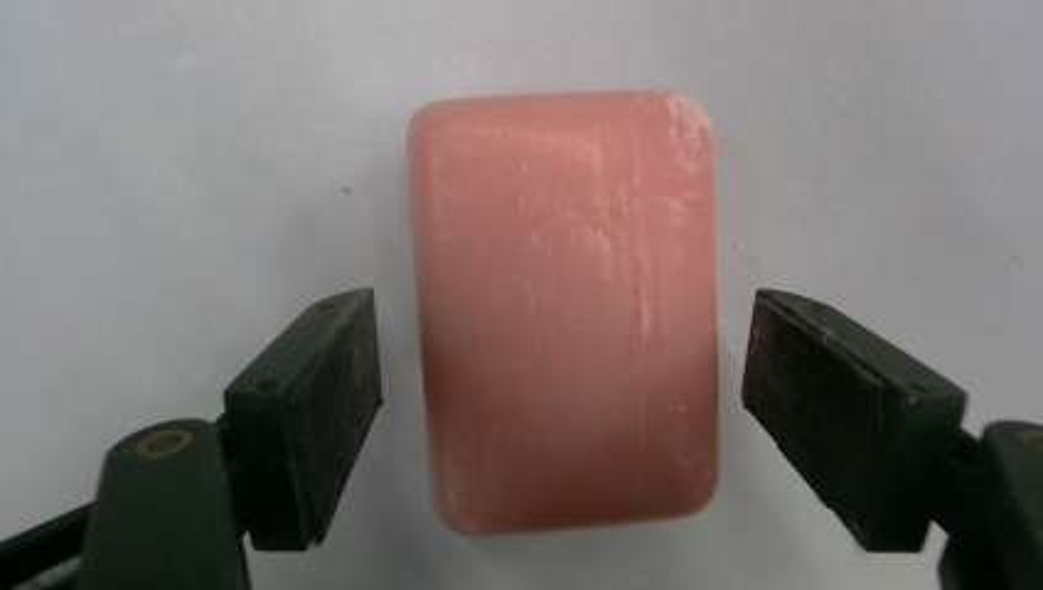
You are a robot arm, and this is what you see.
Does the pink soap bar located at (567, 306) fit in 10 cm of space side to side? Return a boolean. Answer: true
What is the longest dimension of the pink soap bar located at (567, 306), in centimetres? Answer: about 7.3 cm
camera to the pink soap bar located at (567, 306) distance pls
(in centimetres) Answer: about 8.9 cm
